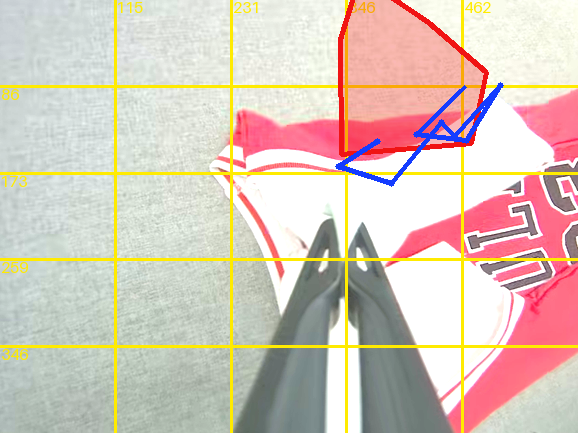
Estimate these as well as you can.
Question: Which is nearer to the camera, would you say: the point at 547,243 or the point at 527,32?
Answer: the point at 547,243

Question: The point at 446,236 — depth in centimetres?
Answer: about 20.5 centimeters

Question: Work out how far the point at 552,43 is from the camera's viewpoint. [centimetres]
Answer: about 27.5 centimeters

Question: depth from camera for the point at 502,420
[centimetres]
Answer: about 19.6 centimeters

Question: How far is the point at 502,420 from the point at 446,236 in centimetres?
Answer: about 12.3 centimeters

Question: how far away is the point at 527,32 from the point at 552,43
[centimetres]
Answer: about 3.0 centimeters

